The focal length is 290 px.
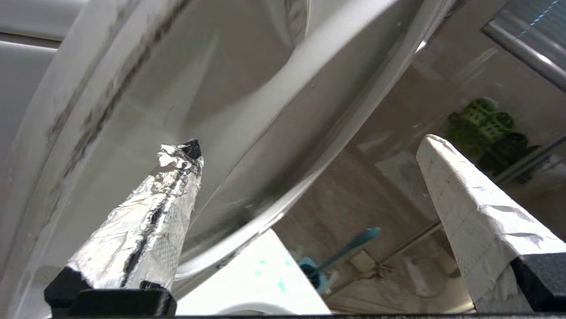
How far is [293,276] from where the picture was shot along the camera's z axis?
21.36 inches

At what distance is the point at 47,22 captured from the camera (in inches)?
6.83

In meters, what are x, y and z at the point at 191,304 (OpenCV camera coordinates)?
(-0.132, 0.201, 0.415)

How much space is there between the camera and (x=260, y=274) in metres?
0.510

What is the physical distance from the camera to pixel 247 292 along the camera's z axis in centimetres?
47.7

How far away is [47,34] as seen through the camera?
0.584 ft

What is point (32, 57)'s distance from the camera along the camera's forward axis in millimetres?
182

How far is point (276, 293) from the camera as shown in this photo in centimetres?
50.1

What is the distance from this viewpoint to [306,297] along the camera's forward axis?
0.524 m

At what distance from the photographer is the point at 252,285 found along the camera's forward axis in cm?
48.9
